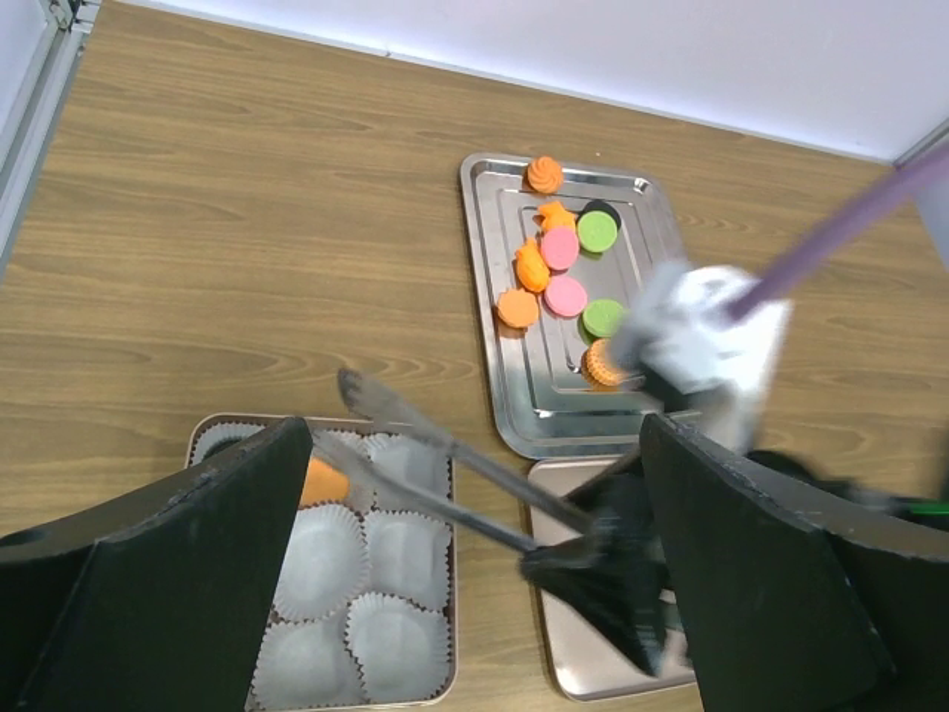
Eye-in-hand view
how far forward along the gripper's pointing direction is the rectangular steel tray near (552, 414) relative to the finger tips approximately 8.4 in
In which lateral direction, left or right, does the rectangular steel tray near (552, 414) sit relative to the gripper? right
